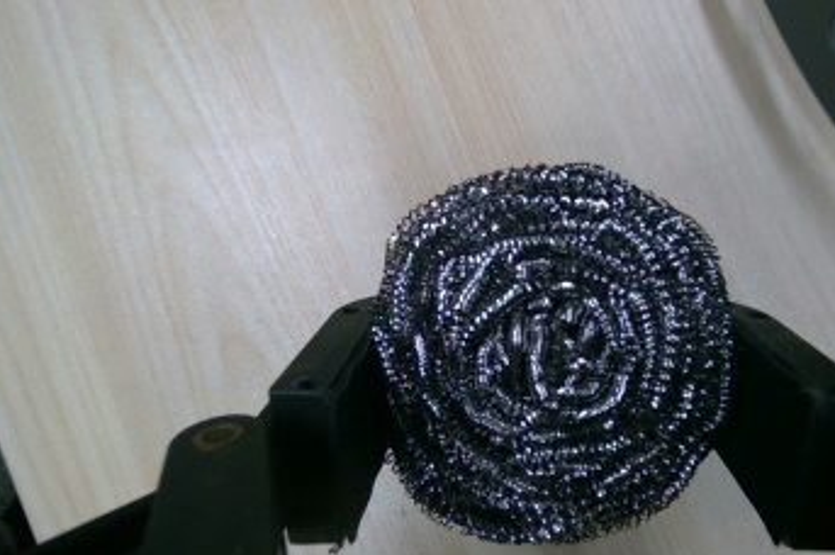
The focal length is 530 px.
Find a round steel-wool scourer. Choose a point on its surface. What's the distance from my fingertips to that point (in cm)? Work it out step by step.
Where the fingertips would meet: at (535, 322), depth ≈ 11.2 cm
Round steel-wool scourer: at (553, 327), depth ≈ 7.5 cm
Ahead = object depth - fingertip depth = 7.5 - 11.2 = -3.7 cm
Right of the fingertips ≈ 0.0 cm
Down from the fingertips ≈ -0.1 cm
Straight-line distance = √(ahead² + right² + down²) = √((-3.7)² + 0.0² + (-0.1)²) = 3.7 cm
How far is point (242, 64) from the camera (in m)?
0.141
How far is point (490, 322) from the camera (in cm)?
7.5
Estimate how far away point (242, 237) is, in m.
0.140
